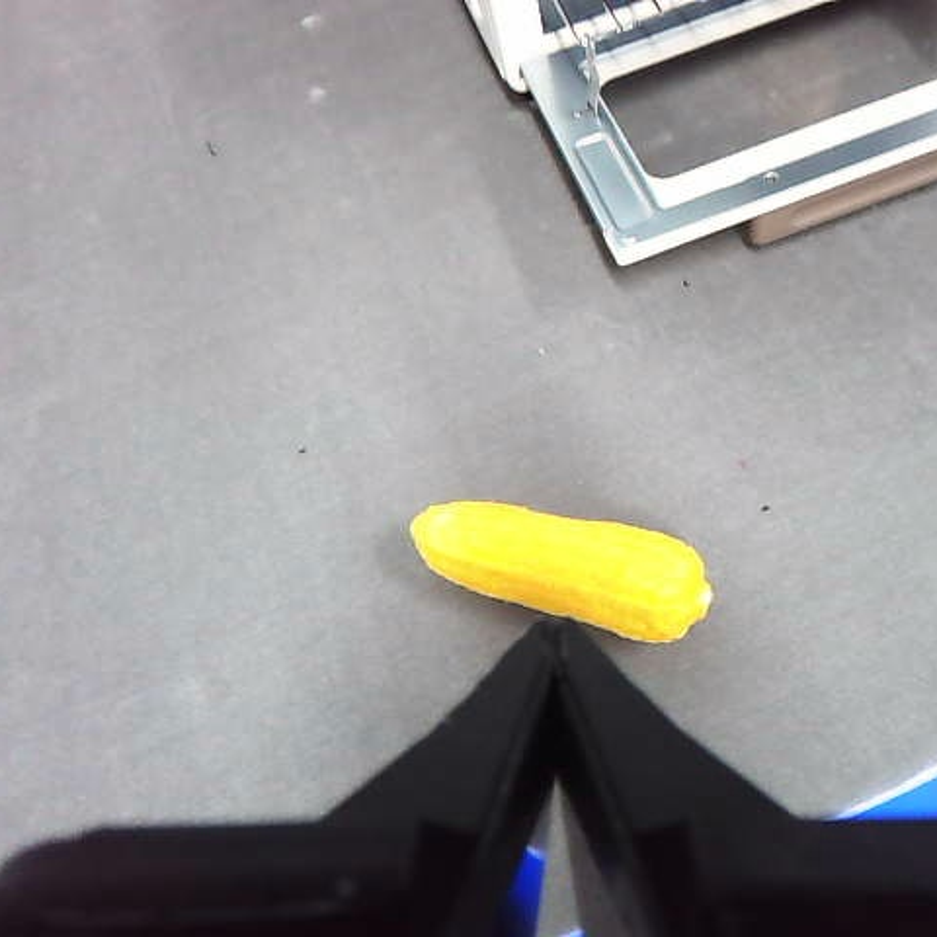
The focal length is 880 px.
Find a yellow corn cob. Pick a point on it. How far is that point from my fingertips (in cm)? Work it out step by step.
Where the fingertips would meet: at (560, 682), depth ~ 12.3 cm
Yellow corn cob: at (627, 580), depth ~ 34.9 cm
Forward = object depth - fingertip depth = 34.9 - 12.3 = 22.6 cm
Right of the fingertips ~ 2.8 cm
Down from the fingertips ~ 1.4 cm
Distance = sqrt(forward**2 + right**2 + down**2) = sqrt(22.6**2 + 2.8**2 + 1.4**2) = 22.8 cm
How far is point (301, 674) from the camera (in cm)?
39.6
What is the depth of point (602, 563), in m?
0.35
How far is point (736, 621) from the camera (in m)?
0.38
